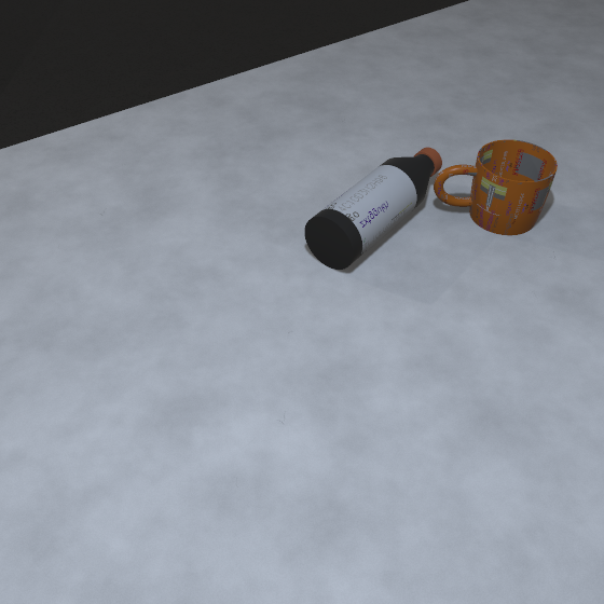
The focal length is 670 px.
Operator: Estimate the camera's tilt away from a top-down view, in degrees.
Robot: 46
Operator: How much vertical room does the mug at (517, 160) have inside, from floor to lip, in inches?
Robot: 2.3
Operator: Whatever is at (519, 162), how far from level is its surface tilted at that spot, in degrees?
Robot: 88
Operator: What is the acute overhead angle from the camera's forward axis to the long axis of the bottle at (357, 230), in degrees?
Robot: 38
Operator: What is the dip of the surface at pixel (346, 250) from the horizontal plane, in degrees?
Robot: 89
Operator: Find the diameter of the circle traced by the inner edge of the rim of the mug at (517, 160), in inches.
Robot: 2.9
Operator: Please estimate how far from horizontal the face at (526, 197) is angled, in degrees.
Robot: 89
